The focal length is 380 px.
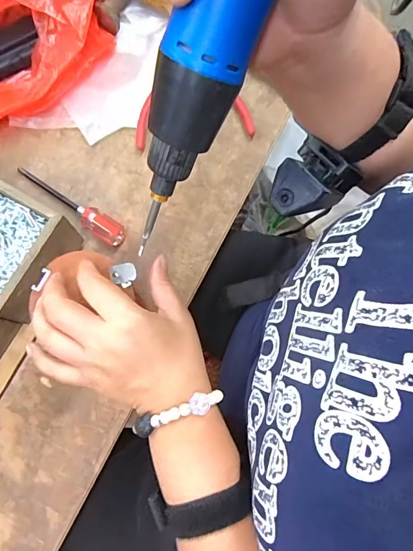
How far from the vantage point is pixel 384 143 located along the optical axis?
0.798 ft

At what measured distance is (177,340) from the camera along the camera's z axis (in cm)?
25.1

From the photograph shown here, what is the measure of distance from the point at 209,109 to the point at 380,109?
10.7 centimetres

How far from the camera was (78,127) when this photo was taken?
0.425m

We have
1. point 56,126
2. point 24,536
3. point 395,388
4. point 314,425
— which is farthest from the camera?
point 56,126

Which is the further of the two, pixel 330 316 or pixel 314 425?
pixel 330 316

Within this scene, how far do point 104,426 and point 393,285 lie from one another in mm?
290

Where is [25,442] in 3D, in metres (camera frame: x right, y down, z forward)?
(-0.170, 0.158, 0.343)

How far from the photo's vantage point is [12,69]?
424mm

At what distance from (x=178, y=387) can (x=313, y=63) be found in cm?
19.2

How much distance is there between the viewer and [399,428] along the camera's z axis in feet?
0.486

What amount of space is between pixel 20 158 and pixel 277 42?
1.088ft

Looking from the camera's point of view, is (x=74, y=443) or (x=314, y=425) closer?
(x=314, y=425)

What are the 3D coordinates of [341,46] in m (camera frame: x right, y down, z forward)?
(0.061, -0.102, 0.183)

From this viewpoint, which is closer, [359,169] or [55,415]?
[359,169]

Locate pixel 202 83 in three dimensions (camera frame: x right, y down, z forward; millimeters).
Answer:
(-2, -77, 163)

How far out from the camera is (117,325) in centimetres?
23.7

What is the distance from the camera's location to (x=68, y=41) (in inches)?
15.67

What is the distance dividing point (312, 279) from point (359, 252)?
0.110 feet

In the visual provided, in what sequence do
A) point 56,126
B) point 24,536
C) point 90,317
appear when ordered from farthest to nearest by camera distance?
point 56,126 → point 24,536 → point 90,317

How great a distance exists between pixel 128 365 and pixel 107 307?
0.039 meters

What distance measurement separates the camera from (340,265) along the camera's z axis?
20.8cm

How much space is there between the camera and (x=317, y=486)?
16.6 cm
